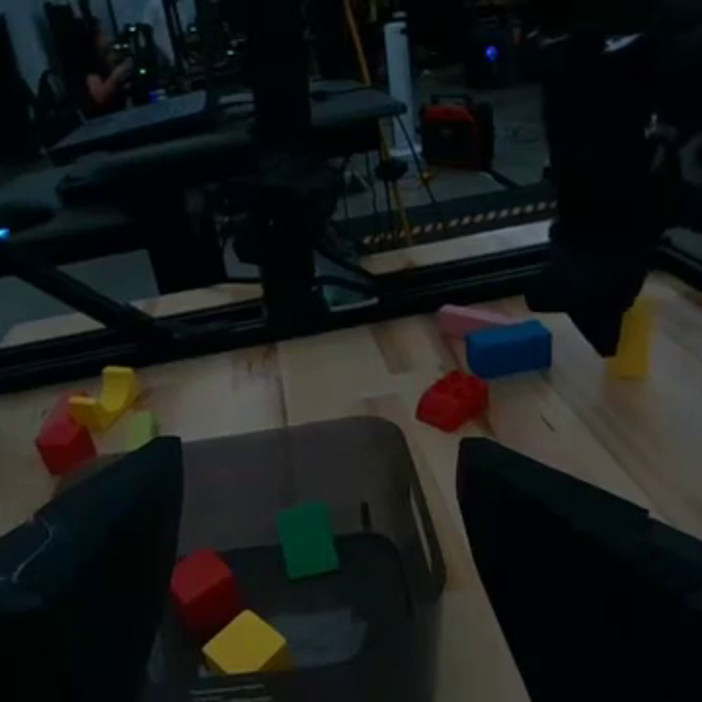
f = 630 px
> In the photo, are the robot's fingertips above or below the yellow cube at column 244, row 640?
Above.
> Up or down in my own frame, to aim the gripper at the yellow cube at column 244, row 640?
Down.
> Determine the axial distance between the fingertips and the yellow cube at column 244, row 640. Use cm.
Approx. 13.3 cm.
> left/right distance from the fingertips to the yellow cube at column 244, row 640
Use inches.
0.8 in left.
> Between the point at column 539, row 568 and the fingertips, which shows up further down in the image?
The point at column 539, row 568.
